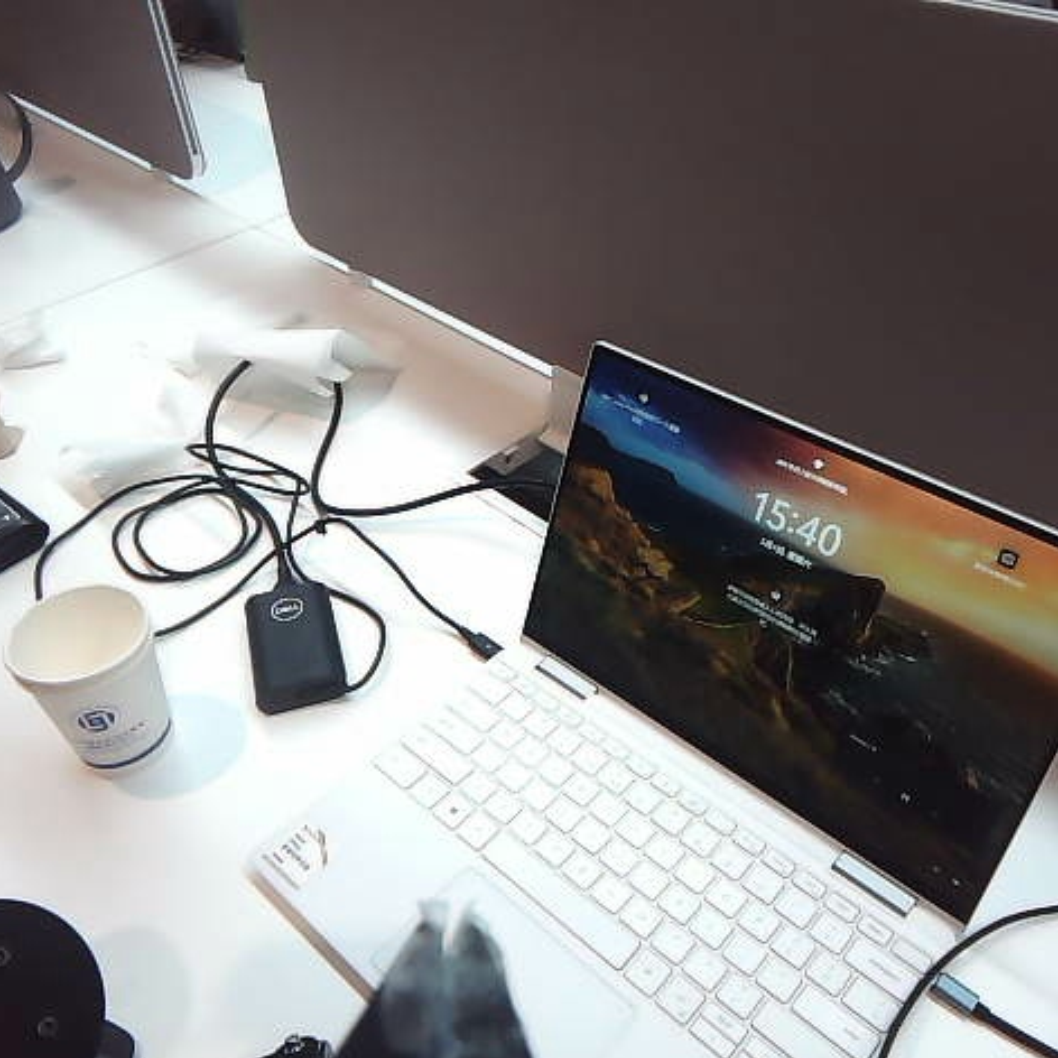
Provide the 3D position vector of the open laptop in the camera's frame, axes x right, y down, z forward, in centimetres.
(13.4, 8.5, 53.0)
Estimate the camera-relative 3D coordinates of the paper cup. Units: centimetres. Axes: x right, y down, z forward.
(-23.0, 7.2, 52.4)
